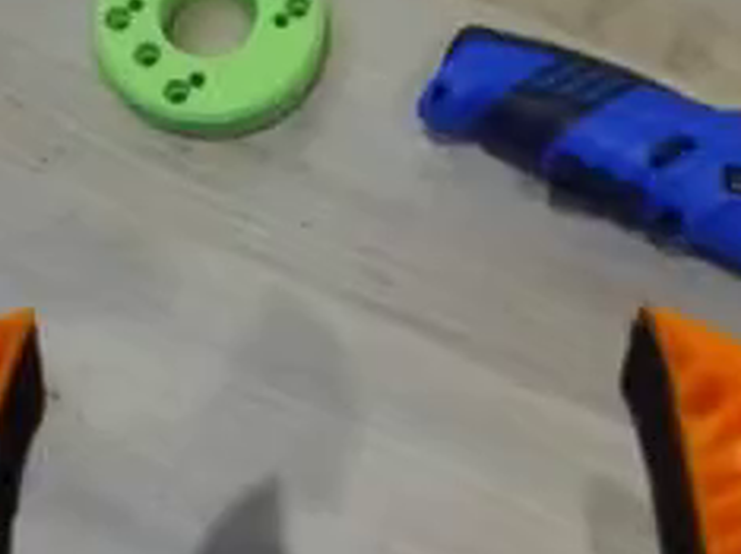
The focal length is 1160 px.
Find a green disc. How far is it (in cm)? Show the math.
Position in the image: (207, 93)
Edge pixels: (93, 25), (327, 25)
Size in the image = 327 − 93 = 234 px
Real size ≈ 9.0 cm
Depth = focal length × real size ÷ size in the image = 1160 × 9.0 ÷ 234 = 44.6 cm
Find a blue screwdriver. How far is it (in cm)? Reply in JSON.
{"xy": [650, 156], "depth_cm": 40.7}
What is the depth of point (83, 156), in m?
0.452
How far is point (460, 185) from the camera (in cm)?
44.6
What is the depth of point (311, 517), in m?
0.415
